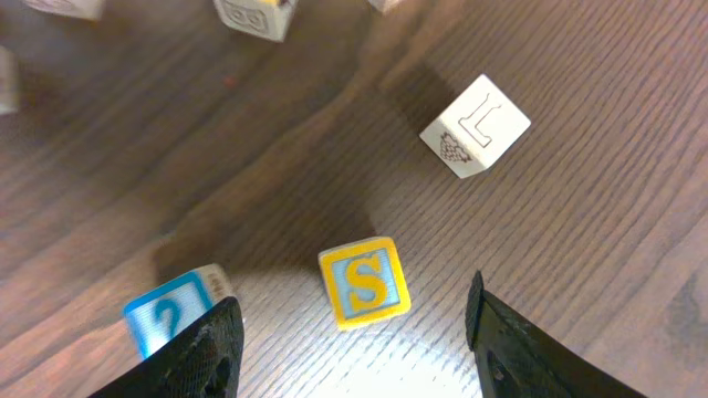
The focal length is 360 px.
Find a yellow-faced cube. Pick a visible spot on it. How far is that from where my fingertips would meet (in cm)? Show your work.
Where the fingertips would meet: pixel (349, 328), depth ≈ 9.5 cm
Yellow-faced cube: pixel (362, 272), depth ≈ 13.8 cm
Forward = object depth - fingertip depth = 13.8 - 9.5 = 4.3 cm
Right of the fingertips ≈ 0.5 cm
Down from the fingertips ≈ -0.6 cm
Total distance = sqrt(forward^2 + right^2 + down^2) = sqrt(4.3^2 + 0.5^2 + (-0.6)^2) = 4.4 cm
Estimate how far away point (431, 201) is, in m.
0.176
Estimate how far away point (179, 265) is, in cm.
16.0
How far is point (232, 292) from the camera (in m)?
0.161
